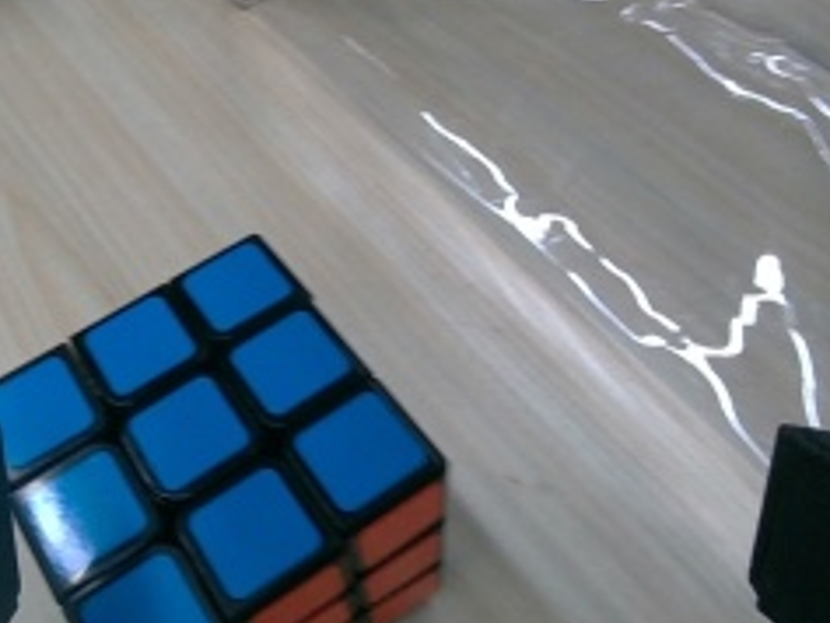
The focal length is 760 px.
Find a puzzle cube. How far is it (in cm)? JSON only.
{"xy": [225, 470], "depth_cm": 11.1}
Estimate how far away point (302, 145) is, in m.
0.218
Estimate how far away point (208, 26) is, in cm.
24.6
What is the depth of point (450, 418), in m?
0.175
